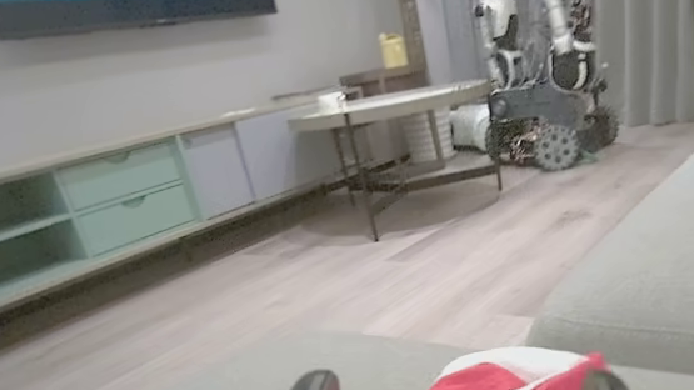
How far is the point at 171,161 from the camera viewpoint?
234.6cm

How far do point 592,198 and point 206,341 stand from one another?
4.702ft

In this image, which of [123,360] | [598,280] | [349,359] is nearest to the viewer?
[349,359]

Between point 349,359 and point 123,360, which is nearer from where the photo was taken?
point 349,359

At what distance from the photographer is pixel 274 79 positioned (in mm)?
3097

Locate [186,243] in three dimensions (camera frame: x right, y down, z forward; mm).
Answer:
(-614, 200, 2569)

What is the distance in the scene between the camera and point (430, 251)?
78.57 inches

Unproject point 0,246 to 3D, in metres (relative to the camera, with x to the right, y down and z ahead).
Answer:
(-1.085, 0.179, 2.156)

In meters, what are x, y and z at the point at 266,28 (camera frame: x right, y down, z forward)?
(-0.334, -0.719, 3.087)

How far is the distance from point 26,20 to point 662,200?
2155 millimetres

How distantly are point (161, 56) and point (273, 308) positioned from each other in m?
1.332

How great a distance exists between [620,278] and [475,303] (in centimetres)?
91.8

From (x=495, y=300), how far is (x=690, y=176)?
0.666 m

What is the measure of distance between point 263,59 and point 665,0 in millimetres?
2043

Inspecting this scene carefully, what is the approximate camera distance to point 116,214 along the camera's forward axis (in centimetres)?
219.8

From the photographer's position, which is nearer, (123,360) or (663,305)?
(663,305)

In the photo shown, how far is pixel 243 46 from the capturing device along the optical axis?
2993 mm

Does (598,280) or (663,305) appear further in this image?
(598,280)

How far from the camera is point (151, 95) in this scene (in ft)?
8.795

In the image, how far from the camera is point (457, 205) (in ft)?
8.273

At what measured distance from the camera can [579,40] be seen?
2784 millimetres

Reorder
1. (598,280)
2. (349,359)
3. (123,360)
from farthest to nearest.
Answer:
(123,360) → (598,280) → (349,359)

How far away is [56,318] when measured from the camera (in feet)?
7.162
